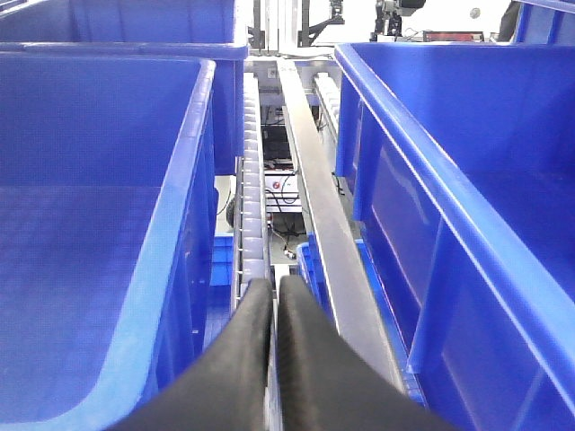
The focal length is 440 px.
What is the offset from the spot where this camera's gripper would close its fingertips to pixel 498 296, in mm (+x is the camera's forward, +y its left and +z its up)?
(58, -88, -10)

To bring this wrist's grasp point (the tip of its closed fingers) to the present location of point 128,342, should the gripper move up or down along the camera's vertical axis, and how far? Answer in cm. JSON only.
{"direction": "down", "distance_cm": 1.9}

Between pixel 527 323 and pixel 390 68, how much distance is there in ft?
1.32

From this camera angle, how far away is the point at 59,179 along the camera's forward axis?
51.8 centimetres

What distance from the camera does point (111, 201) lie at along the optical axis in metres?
0.50

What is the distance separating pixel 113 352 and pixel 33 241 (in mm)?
348

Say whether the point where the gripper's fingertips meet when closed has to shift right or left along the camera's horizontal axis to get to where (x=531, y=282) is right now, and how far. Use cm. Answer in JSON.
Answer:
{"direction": "right", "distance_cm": 9.8}

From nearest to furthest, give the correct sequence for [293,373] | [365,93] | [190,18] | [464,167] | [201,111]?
[293,373] < [201,111] < [365,93] < [464,167] < [190,18]

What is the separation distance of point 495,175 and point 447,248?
1.273 ft

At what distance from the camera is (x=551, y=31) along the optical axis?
0.83 m

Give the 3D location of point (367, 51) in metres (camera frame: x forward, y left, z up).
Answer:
(0.501, -0.102, 0.163)

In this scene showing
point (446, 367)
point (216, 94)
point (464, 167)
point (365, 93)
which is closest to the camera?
point (446, 367)

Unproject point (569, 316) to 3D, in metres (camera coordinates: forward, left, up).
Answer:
(0.157, -0.103, -0.042)

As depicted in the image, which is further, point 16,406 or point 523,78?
point 523,78

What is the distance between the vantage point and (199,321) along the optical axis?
0.33m

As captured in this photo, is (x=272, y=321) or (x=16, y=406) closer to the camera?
(x=272, y=321)

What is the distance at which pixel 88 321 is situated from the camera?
0.35m

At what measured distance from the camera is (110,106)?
1.568ft

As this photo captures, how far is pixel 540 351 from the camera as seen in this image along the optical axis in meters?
0.15

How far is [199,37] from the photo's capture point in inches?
35.09

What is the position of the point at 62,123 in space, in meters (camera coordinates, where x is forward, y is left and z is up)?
(0.484, 0.233, 0.079)

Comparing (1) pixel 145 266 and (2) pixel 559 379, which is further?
(1) pixel 145 266

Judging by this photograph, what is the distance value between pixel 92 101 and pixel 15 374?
279 millimetres

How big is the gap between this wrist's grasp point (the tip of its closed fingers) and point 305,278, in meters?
0.30

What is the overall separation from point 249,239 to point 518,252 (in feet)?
1.06

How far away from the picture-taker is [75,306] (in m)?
0.37

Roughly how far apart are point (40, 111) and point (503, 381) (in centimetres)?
48.0
